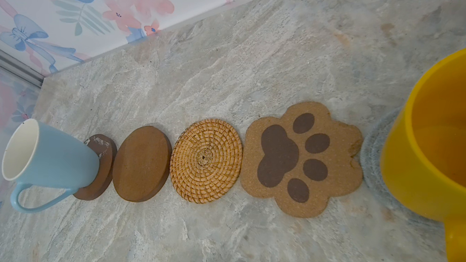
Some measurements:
**Judging by the image, how wide do you think the paw at column 301, row 160 is (m)?**
0.118

**camera to the paw at column 301, row 160 distance pls
Use m.**
0.245

**If I'm looking through this camera, how far away is the blue-grey crocheted coaster at column 372, row 156 (m)?**
0.217

